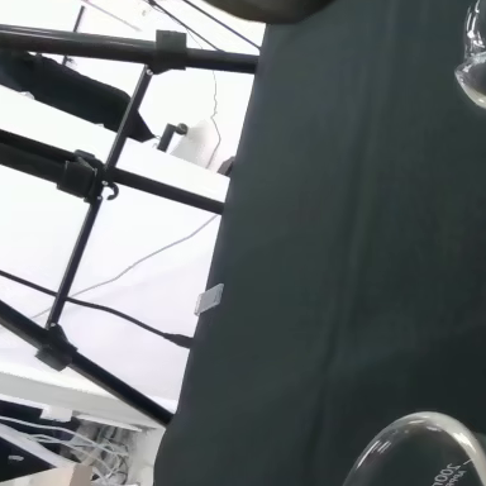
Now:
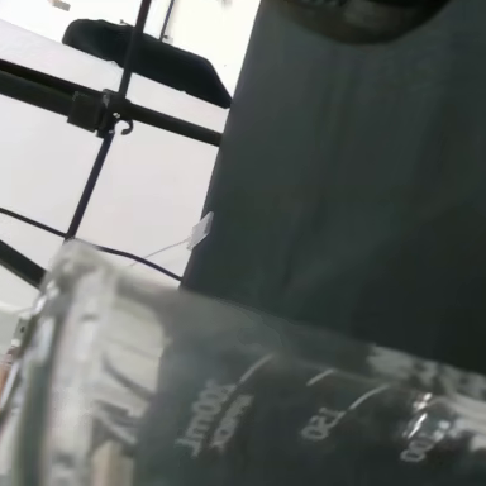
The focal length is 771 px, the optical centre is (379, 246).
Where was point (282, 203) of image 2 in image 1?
[313, 290]
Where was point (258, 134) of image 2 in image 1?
[271, 222]
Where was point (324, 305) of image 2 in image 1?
[375, 383]
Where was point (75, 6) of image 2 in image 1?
out of view
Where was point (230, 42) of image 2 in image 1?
hidden
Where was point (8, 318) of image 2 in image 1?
out of view
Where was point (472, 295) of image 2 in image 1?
out of view
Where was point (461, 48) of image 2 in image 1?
out of view
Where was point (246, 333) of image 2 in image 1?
out of view
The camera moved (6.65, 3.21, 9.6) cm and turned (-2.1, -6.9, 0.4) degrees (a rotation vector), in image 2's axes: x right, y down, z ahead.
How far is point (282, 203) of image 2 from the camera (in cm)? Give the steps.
Match in image 1: (313, 290)
Lens distortion: small
Without the rotation = (313, 290) rotated by (2.1, 6.9, -0.4) degrees = (406, 262)
Parallax in x = 406 - 282 = 124 px
Pixels from centre = 406 - 379 = 27 px
Depth = (focal length * move right - pixels from centre * move ahead) / parallax = (771 * 6.65 - 27 * 9.6) / 124 = (5127.15 - 259.2) / 124 = 4867.95 / 124 = 39.3 cm
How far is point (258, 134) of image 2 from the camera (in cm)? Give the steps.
Match in image 1: (271, 222)
Lens distortion: small
Without the rotation = (271, 222) rotated by (2.1, 6.9, -0.4) degrees = (364, 194)
Parallax in x = 364 - 258 = 106 px
Pixels from centre = 364 - 379 = -15 px
Depth = (focal length * move right - pixels from centre * move ahead) / parallax = (771 * 6.65 - (-15) * 9.6) / 106 = (5127.15 - (-144)) / 106 = 5271.15 / 106 = 49.7 cm
